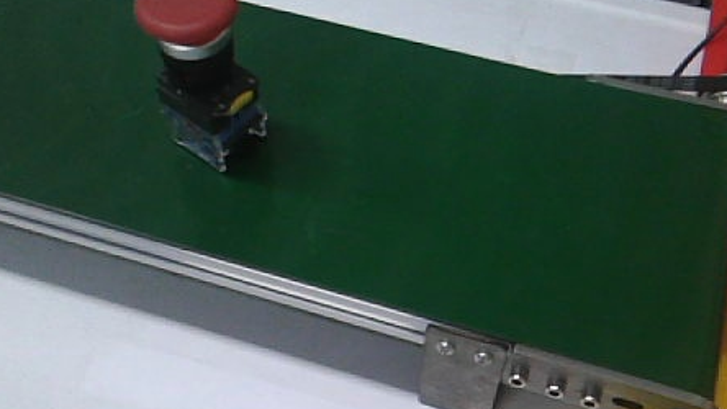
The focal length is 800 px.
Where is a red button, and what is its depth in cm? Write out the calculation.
Location: (185, 5)
Edges: (135, 7), (236, 7)
Apparent size = 236 - 135 = 101 px
Physical size: about 3.7 cm
Depth = focal length * physical size / apparent size = 800 * 3.7 / 101 = 29.3 cm
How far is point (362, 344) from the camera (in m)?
0.390
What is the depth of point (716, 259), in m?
0.329
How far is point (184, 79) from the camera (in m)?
0.319
